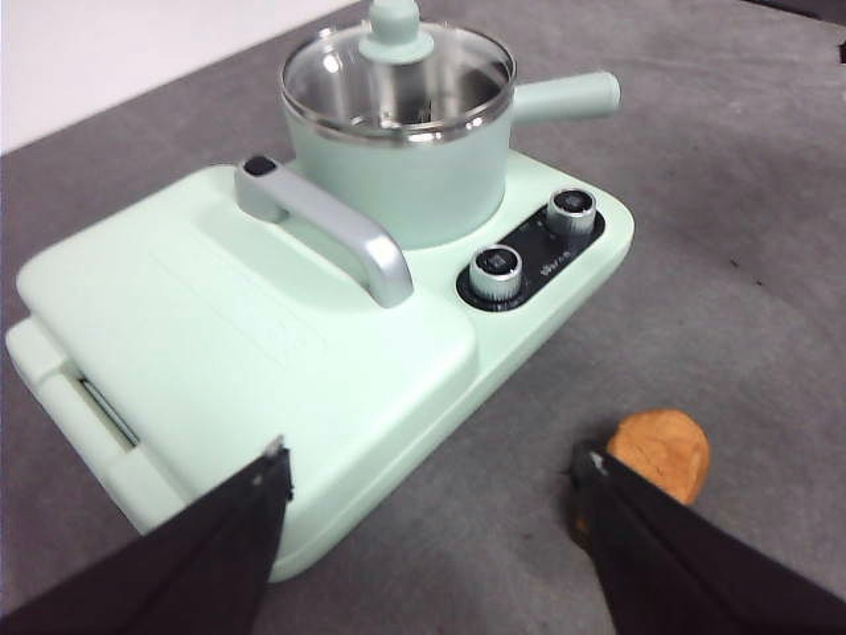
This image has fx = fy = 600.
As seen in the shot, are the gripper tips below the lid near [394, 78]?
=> Yes.
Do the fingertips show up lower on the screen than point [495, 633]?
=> No.
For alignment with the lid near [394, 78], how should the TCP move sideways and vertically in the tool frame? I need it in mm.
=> Move the gripper 26 mm to the left and 80 mm up.
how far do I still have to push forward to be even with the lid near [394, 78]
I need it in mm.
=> Estimated 316 mm.
